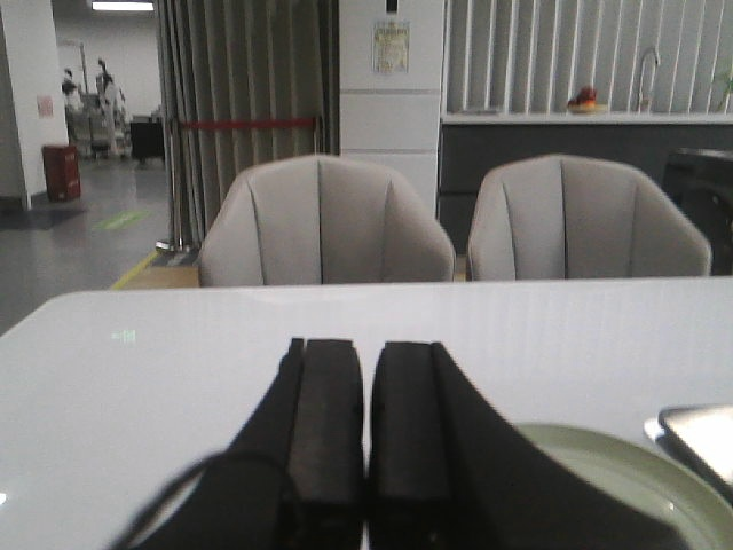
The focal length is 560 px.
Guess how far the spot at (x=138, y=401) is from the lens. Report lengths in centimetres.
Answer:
approx. 54.9cm
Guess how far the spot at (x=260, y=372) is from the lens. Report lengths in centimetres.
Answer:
approx. 60.8cm
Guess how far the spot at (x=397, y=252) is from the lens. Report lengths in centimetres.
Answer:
approx. 112.9cm
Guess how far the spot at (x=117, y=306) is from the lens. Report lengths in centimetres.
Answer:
approx. 78.5cm
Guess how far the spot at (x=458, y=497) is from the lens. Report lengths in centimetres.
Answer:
approx. 7.4cm
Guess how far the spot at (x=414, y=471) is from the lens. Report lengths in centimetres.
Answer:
approx. 7.9cm
